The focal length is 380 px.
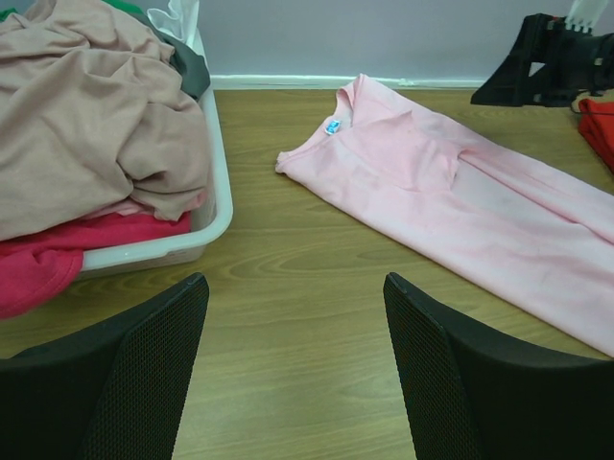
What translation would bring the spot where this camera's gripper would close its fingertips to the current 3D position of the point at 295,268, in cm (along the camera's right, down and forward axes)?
(-1.0, 2.1, 28.7)

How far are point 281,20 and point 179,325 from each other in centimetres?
53.5

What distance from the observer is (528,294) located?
452mm

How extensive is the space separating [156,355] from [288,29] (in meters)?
0.56

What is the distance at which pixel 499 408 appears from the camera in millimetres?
61

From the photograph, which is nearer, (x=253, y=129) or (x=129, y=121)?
(x=129, y=121)

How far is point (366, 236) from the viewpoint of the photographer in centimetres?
47.1

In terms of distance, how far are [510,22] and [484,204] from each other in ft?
1.03

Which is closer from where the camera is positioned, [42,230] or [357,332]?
[42,230]

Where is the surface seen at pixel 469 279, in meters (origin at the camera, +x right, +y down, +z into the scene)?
(0.195, 0.055, 0.456)

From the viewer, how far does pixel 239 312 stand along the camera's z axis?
40.1cm

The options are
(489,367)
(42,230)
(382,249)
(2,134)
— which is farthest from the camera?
(382,249)

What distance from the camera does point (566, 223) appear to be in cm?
51.8

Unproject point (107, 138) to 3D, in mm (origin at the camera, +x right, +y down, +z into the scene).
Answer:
(-152, -73, 282)

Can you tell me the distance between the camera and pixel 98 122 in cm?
28.4

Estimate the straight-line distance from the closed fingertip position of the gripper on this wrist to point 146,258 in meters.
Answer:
0.21

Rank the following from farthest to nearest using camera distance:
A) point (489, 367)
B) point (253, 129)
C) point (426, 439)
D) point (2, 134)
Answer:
point (253, 129), point (2, 134), point (426, 439), point (489, 367)

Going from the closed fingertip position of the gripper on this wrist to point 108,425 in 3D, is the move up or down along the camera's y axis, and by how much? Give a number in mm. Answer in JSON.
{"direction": "down", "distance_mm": 22}

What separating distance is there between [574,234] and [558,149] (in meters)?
0.17

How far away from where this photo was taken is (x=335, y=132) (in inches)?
21.46

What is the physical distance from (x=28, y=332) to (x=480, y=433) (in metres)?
0.43

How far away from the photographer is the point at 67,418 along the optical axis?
0.07 m

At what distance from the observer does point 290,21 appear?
0.54m

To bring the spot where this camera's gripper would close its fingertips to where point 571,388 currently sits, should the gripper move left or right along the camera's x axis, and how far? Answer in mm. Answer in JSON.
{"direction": "right", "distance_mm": 39}

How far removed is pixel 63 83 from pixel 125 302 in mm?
215

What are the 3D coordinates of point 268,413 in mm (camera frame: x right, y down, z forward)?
(-39, 170, 354)

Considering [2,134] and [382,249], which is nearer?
[2,134]
